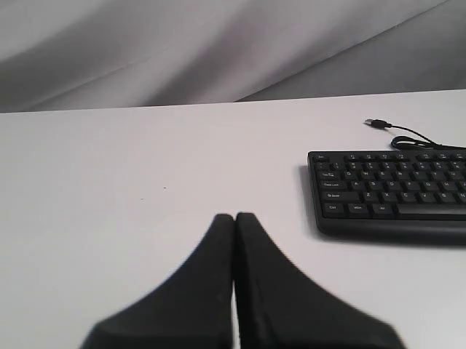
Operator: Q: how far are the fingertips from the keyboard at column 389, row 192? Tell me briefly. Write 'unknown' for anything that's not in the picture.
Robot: Close to 30.5 cm.
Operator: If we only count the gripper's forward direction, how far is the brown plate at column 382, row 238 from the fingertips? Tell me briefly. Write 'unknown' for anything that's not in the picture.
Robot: unknown
